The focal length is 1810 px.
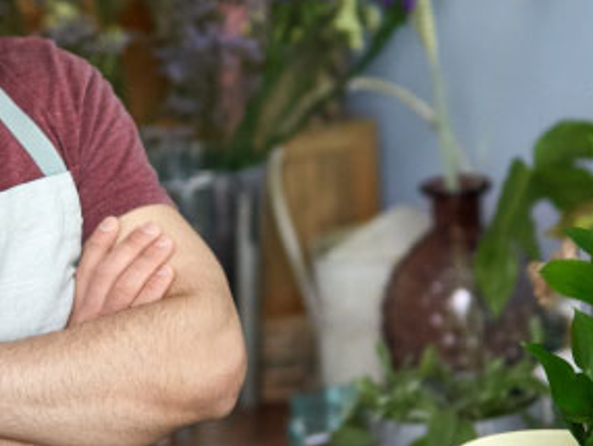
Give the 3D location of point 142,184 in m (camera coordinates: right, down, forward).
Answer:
(-0.15, -0.04, 1.78)

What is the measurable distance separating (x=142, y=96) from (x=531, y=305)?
2.55 ft

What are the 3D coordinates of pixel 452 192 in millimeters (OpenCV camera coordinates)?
(204, -39, 2416)

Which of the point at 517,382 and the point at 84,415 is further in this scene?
the point at 517,382

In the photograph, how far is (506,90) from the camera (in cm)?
263

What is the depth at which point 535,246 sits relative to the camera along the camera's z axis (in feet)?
7.56

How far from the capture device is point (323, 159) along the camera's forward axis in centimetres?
278

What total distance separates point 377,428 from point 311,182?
67cm

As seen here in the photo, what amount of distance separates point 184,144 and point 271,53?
201mm

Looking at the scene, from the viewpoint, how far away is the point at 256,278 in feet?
8.67

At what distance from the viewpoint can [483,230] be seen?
8.32 feet

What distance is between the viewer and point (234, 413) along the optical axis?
2.67 m

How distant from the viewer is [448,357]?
7.89 ft

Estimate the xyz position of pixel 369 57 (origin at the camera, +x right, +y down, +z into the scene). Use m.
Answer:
(0.11, -0.24, 2.71)

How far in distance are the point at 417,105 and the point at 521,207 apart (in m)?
0.33

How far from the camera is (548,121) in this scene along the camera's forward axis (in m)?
2.56

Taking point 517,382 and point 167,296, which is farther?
point 517,382

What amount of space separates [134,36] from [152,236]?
3.34ft

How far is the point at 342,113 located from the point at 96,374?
140 cm

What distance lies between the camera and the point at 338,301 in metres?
2.59
